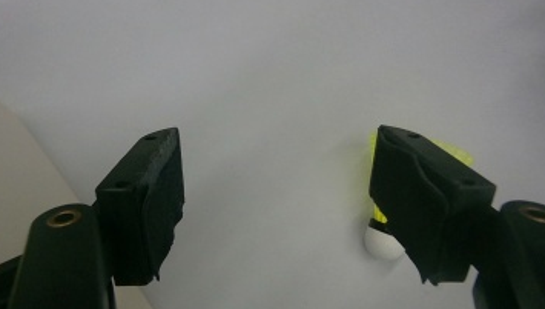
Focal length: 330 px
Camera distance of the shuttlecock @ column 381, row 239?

Approximately 215 millimeters.

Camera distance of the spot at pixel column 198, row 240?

Approximately 223 millimeters.

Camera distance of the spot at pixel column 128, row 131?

Approximately 241 millimeters.

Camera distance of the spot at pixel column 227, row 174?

Approximately 241 millimeters.

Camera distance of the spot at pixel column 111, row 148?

Approximately 236 millimeters.

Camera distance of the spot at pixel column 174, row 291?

Approximately 211 millimeters.

